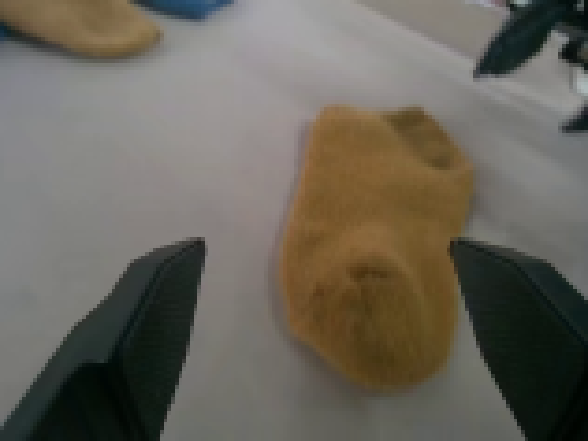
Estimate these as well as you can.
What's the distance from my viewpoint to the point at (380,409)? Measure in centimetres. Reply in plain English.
About 11.1 centimeters.

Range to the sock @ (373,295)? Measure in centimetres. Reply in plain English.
It's 11.9 centimeters away.

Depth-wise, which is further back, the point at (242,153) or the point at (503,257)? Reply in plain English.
The point at (242,153) is the farther one.

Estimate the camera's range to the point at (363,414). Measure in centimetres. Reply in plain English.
11.0 centimeters.

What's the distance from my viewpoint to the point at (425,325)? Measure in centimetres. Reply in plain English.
Looks like 12.2 centimeters.

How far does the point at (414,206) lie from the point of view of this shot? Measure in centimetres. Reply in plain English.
Roughly 17.1 centimeters from the viewpoint.

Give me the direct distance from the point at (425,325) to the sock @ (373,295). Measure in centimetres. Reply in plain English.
Looks like 2.2 centimeters.

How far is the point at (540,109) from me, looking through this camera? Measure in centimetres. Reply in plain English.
Around 31.9 centimeters.

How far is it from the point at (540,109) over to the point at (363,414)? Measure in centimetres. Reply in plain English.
Roughly 33.2 centimeters.

